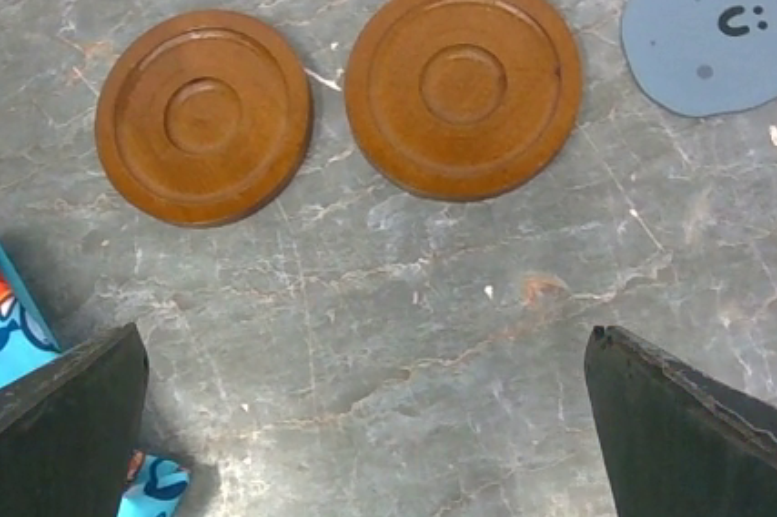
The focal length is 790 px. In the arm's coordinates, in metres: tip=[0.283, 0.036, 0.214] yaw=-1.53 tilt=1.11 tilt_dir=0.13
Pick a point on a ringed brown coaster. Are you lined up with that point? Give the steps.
Ringed brown coaster: pixel (206, 91)
Where the gripper would land if lowered straight down: (445, 389)
Offset right in the picture ≈ -0.114 m
Offset up in the picture ≈ 0.145 m
Picture right, in the arm's axes = (cos(yaw), sin(yaw)) = (cos(-1.53), sin(-1.53)) = (0.041, -0.999)
Picture up, in the arm's axes = (-sin(yaw), cos(yaw)) = (0.999, 0.041)
Move = offset right · picture right + offset up · picture up = -0.114 · (0.041, -0.999) + 0.145 · (0.999, 0.041) = (0.140, 0.120) m
Goal = tip + move = (0.283, 0.036) + (0.140, 0.120) = (0.423, 0.156) m
Length of the move = √(0.140² + 0.120²) = 0.184 m
Lined up (within 0.02 m)? 0.184 ≥ 0.02, so no
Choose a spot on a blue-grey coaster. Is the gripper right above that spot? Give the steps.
Blue-grey coaster: pixel (719, 19)
Where the gripper would land if lowered straight down: (445, 389)
Offset right in the picture ≈ 0.128 m
Offset up in the picture ≈ 0.165 m
Picture right, in the arm's axes = (cos(yaw), sin(yaw)) = (cos(-1.53), sin(-1.53)) = (0.041, -0.999)
Picture up, in the arm's axes = (-sin(yaw), cos(yaw)) = (0.999, 0.041)
Move = offset right · picture right + offset up · picture up = 0.128 · (0.041, -0.999) + 0.165 · (0.999, 0.041) = (0.170, -0.121) m
Goal = tip + move = (0.283, 0.036) + (0.170, -0.121) = (0.453, -0.085) m
Length of the move = √(0.170² + (-0.121)²) = 0.209 m
Lined up (within 0.02 m)? 0.209 ≥ 0.02, so no
